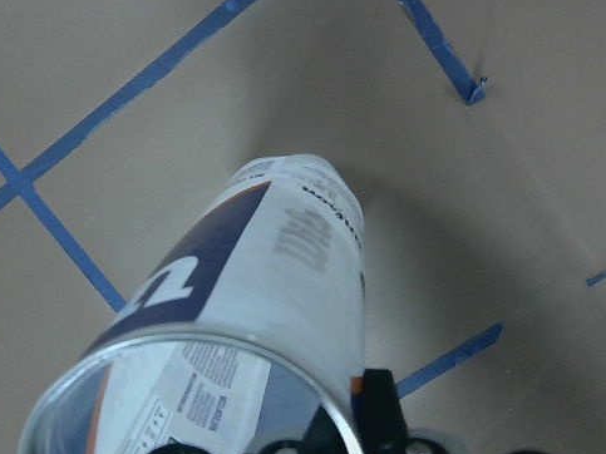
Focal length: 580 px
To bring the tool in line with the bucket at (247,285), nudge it left.
